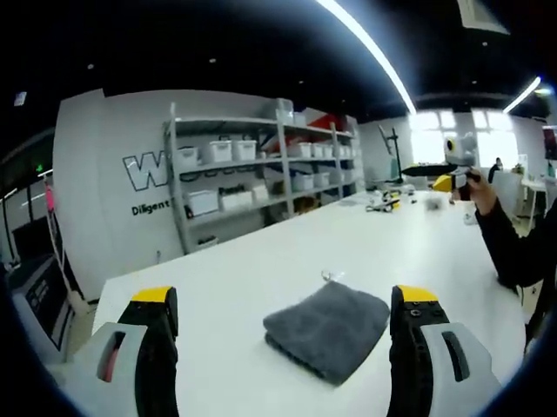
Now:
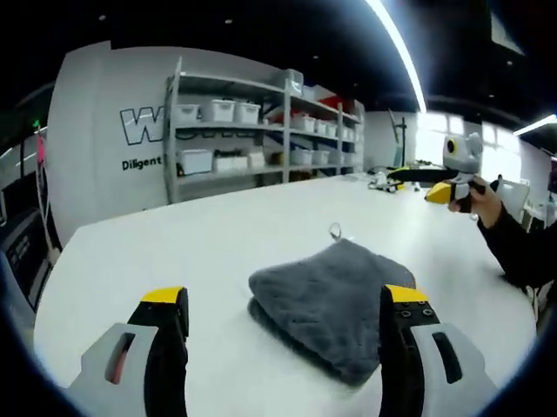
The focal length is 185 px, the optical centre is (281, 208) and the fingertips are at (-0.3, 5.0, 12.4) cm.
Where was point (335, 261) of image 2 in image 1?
[323, 301]
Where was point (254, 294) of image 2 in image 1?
[267, 330]
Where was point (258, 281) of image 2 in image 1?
[269, 323]
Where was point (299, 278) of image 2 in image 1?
[296, 317]
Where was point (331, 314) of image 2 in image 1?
[317, 338]
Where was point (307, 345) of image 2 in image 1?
[302, 358]
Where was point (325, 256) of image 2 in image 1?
[316, 298]
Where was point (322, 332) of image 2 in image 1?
[311, 348]
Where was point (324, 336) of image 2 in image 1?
[311, 352]
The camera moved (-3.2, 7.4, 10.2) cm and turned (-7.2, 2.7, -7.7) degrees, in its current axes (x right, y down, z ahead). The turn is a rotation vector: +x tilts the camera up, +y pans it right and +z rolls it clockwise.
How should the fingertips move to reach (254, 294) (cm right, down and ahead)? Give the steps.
Match in image 1: (267, 330)
Lens distortion: too large to triangulate
Depth ~ 18.9 cm
Right of the camera ~ -3.0 cm
Down from the camera ~ 9.6 cm
From the fingertips = (right, down, depth) - fingertips = (-3.0, 9.6, 18.9) - (-0.3, 5.0, 12.4) = (-2.7, 4.6, 6.5) cm
Between the fingers? no
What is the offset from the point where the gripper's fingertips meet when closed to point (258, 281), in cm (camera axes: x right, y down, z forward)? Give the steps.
Match in image 1: (269, 323)
Lens distortion: too large to triangulate
Depth ~ 19.5 cm
Right of the camera ~ -2.7 cm
Down from the camera ~ 8.3 cm
From the fingertips = (right, down, depth) - fingertips = (-2.7, 8.3, 19.5) - (-0.3, 5.0, 12.4) = (-2.4, 3.3, 7.1) cm
Between the fingers? no
